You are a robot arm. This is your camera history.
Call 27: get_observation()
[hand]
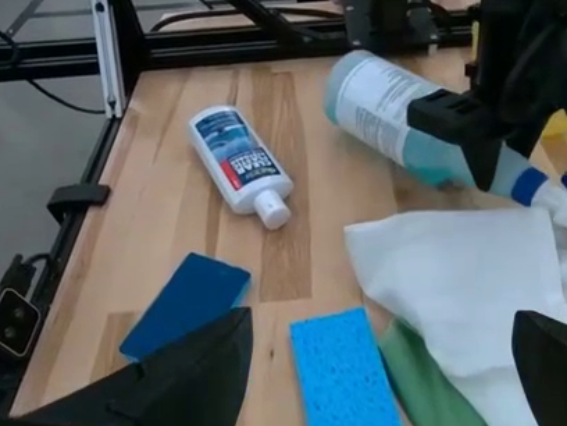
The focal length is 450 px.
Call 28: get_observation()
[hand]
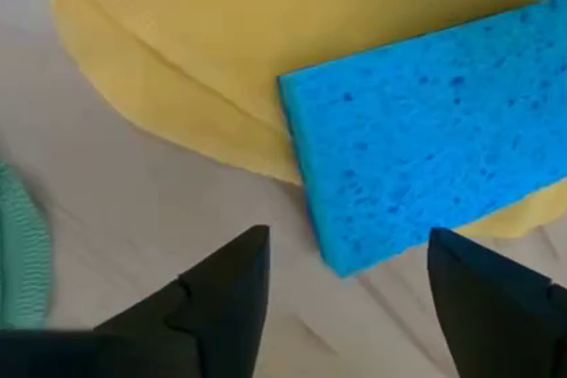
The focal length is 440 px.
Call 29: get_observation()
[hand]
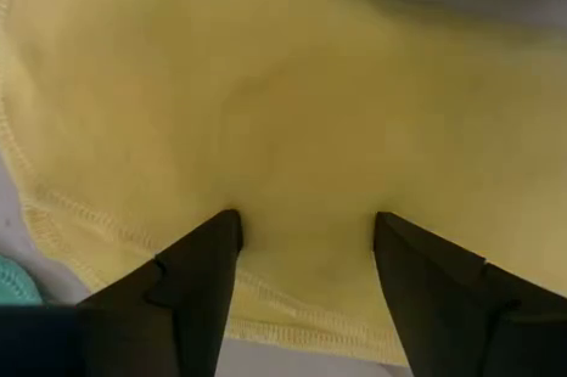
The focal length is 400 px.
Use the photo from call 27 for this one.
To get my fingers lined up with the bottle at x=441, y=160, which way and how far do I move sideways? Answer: 77mm to the right or so.
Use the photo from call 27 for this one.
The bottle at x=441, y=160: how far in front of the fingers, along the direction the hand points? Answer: Approximately 312mm.
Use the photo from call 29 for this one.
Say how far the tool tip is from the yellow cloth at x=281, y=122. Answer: Approximately 32mm.
